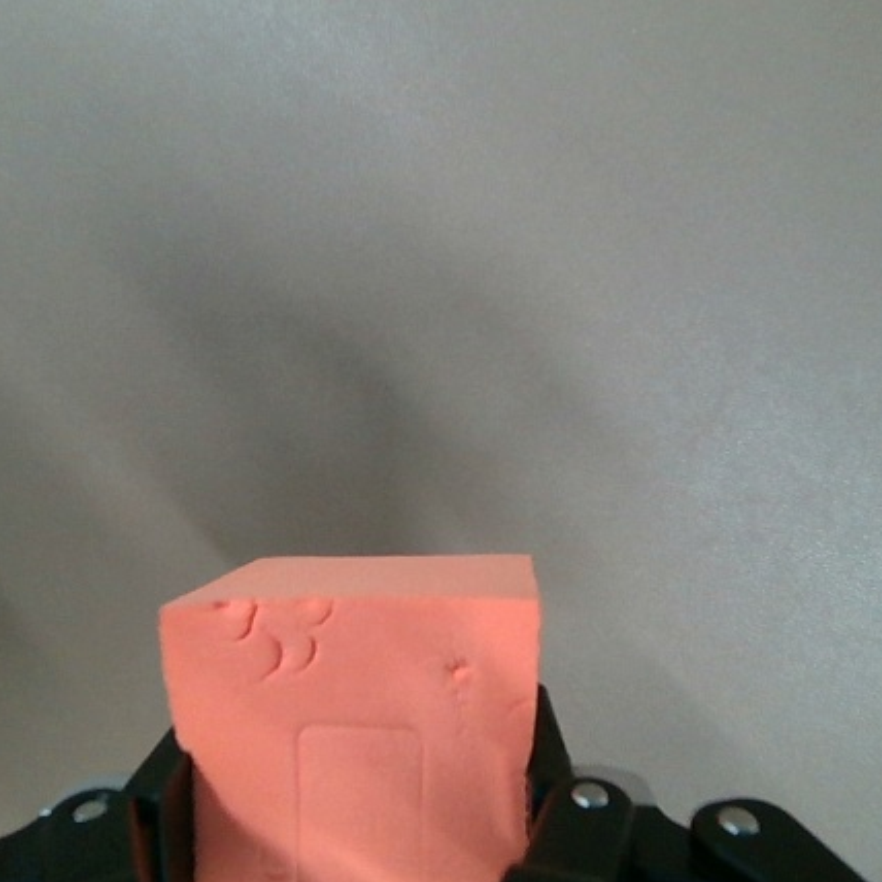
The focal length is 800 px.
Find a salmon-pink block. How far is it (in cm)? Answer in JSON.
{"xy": [351, 693], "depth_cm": 12.6}
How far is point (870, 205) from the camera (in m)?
0.246
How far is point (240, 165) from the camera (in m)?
0.284
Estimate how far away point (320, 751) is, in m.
0.127
